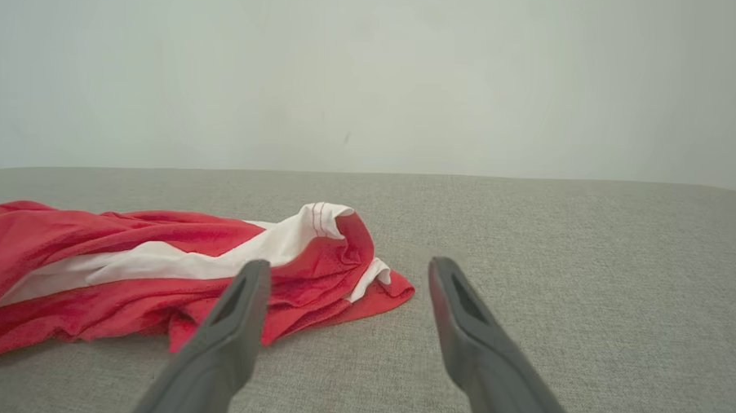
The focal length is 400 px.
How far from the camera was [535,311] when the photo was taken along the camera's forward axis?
0.787ft

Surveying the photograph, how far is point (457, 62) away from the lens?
0.57 meters

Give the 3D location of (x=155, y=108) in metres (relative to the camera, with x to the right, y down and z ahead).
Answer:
(-0.337, -0.155, 0.657)

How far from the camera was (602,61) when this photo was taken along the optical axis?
53.8 cm

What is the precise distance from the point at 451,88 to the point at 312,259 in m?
0.42

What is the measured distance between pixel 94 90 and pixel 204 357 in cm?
74.4

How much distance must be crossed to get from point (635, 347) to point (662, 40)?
0.47 metres

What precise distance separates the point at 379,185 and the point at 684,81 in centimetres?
43.2

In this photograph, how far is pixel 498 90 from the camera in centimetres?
57.1

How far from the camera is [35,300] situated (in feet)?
0.72

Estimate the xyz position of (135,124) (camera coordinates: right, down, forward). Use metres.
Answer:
(-0.379, -0.134, 0.672)

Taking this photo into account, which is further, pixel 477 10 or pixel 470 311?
pixel 477 10

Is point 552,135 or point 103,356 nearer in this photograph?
point 103,356

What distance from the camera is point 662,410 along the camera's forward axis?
180 mm

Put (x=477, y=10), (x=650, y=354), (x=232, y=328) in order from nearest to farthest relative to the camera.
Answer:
(x=232, y=328), (x=650, y=354), (x=477, y=10)

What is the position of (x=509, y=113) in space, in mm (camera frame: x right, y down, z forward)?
(198, -128, 579)

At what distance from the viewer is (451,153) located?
2.008 ft

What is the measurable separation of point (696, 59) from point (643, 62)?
2.48 inches

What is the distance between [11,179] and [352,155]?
443 millimetres

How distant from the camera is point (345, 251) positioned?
0.773 feet

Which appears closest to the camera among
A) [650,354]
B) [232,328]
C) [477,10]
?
[232,328]

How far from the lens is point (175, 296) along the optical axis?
20.9 cm
